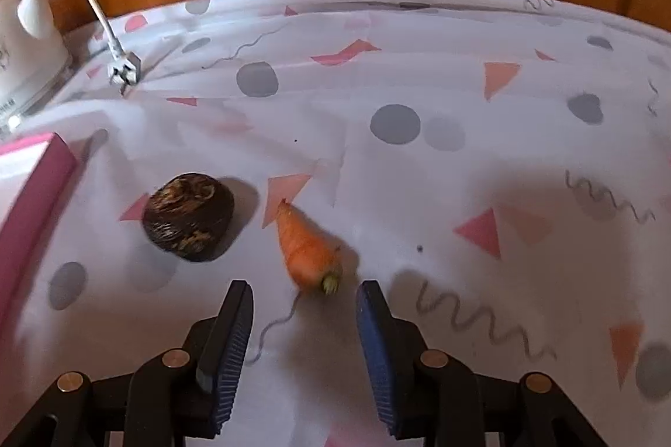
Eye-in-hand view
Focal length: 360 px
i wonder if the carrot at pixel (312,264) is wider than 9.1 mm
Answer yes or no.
Yes

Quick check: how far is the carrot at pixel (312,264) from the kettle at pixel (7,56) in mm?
415 mm

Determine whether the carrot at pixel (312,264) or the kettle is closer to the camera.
The carrot

